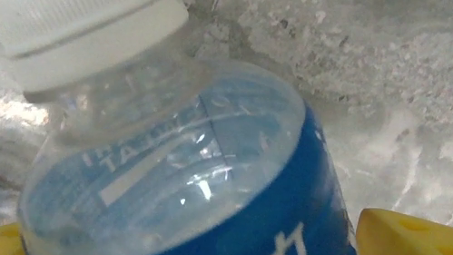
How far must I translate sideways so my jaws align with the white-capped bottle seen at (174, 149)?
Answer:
left by 0.3 in
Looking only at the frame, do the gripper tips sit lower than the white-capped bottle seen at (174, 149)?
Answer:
yes
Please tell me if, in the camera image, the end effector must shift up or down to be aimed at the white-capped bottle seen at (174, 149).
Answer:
up
